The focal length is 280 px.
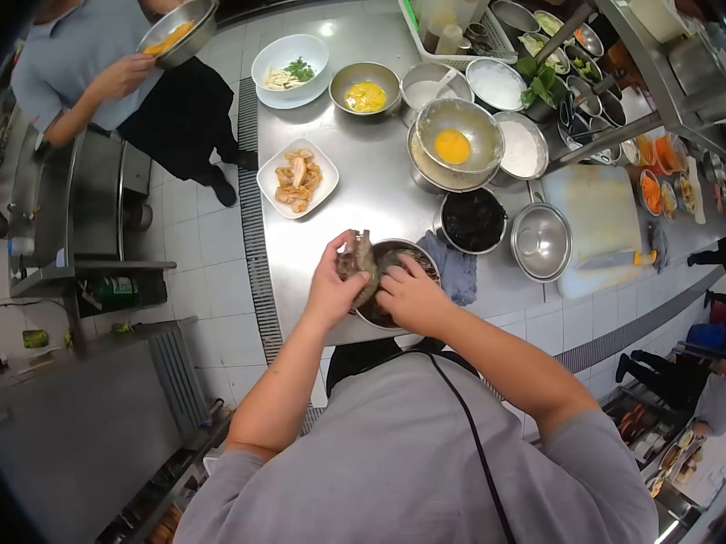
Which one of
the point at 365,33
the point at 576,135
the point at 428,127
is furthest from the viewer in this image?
the point at 365,33

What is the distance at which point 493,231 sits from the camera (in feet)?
1.62

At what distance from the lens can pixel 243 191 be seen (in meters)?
1.45

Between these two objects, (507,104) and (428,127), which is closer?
(428,127)

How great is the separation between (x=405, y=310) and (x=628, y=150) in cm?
81.9

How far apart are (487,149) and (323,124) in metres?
0.38

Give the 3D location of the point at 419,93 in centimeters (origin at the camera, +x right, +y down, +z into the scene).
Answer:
(12.6, -41.1, 53.9)

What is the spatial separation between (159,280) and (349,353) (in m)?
1.41

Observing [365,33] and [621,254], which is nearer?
[621,254]

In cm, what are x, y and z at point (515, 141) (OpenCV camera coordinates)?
(35.0, -30.5, 52.8)

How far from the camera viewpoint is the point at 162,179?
4.806 feet

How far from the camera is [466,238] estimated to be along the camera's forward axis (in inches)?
19.93

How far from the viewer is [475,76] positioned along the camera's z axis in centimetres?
50.6

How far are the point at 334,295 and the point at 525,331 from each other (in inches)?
59.30

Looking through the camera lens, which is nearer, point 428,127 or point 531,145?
point 428,127

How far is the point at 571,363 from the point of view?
5.133 ft

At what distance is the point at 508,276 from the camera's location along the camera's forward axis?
0.64m

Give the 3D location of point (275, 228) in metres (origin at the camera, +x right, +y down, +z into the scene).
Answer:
(-0.196, -0.095, 0.595)

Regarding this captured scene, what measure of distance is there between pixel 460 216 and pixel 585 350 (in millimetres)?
1880

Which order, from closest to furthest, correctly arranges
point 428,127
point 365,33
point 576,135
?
point 428,127, point 576,135, point 365,33

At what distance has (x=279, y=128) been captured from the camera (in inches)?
23.26

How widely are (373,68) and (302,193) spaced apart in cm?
34.9

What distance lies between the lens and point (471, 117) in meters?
0.41
